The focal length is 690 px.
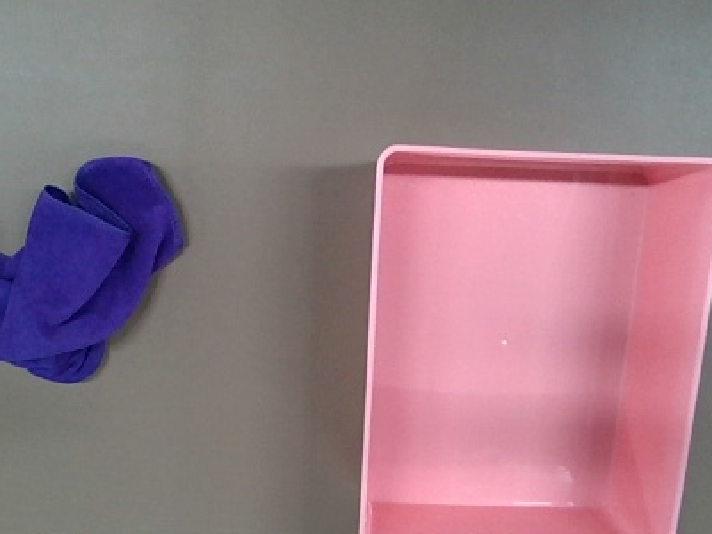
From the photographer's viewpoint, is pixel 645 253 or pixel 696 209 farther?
pixel 645 253

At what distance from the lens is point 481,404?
600mm

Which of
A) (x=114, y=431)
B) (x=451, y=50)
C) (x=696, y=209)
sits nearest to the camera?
(x=696, y=209)

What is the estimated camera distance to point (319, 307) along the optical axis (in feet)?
1.902

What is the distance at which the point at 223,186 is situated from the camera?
1.847 ft

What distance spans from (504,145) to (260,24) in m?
0.216

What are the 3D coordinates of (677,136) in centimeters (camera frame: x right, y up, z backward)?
(26.0, 10.5, -57.2)

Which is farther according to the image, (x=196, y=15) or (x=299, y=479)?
(x=299, y=479)

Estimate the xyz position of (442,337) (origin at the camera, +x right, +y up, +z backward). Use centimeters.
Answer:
(7.3, -6.0, -58.9)

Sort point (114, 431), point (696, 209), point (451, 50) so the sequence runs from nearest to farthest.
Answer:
point (696, 209) < point (451, 50) < point (114, 431)

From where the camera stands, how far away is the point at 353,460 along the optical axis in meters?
0.602

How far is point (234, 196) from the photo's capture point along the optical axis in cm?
56.4

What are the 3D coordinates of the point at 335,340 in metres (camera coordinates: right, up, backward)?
(-0.018, -0.063, -0.585)

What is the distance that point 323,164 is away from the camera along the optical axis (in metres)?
0.563

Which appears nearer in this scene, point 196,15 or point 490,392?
point 196,15

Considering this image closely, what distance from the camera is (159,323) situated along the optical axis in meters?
0.578

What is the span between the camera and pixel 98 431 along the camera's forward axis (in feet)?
1.935

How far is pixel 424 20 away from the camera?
1.806ft

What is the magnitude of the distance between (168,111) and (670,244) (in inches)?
16.09

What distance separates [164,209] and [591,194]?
0.349 metres

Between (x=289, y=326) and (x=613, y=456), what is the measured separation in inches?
12.28

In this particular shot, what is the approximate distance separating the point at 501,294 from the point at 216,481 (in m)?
0.299

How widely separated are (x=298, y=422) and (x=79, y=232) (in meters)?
0.241
